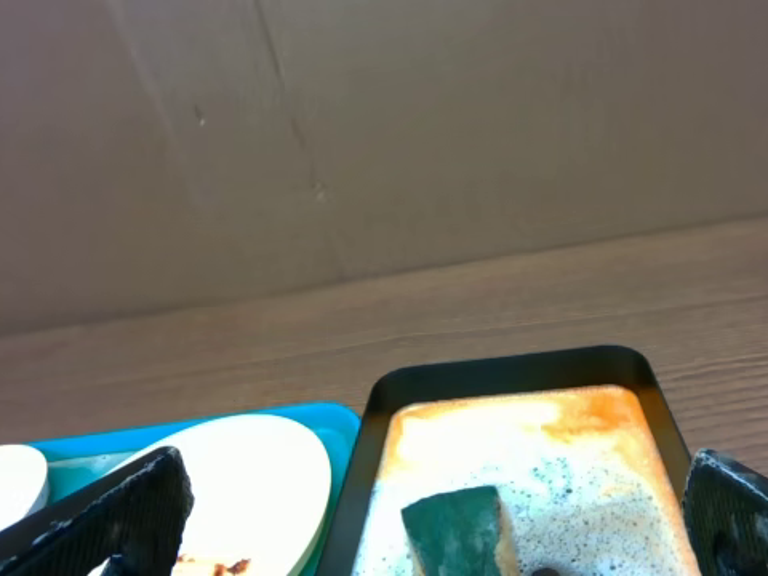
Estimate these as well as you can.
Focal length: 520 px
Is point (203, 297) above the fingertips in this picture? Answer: Yes
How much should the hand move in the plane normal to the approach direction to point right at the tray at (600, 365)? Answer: Right 12 cm and down 14 cm
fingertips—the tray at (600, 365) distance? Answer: Roughly 31 cm
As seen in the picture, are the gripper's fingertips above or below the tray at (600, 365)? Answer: Below
